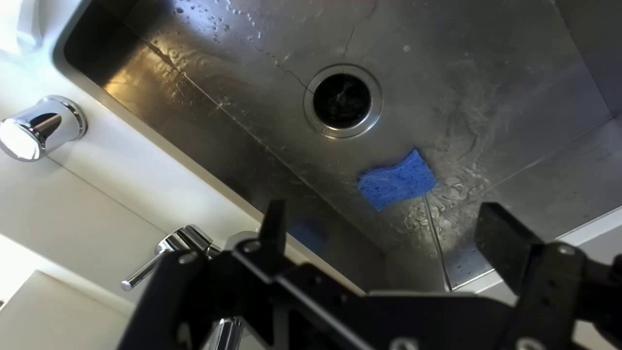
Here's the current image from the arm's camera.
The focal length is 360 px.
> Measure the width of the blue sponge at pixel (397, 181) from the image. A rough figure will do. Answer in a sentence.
My estimate is 62 mm.
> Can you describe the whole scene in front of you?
I'm looking down into a wet stainless steel sink with a round drain and a blue sponge lying in it. A white counter with shiny chrome fittings runs along the left side. My black gripper jaws are visible at the bottom of the view.
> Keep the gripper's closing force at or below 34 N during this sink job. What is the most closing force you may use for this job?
I may use at most 34 N of closing force.
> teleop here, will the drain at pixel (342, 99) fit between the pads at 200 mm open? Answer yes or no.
Yes
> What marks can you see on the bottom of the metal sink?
Water droplets and wet streaks
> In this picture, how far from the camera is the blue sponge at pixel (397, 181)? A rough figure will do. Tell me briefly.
581 mm from the camera.
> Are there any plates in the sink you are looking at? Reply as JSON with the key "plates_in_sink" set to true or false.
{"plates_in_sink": false}
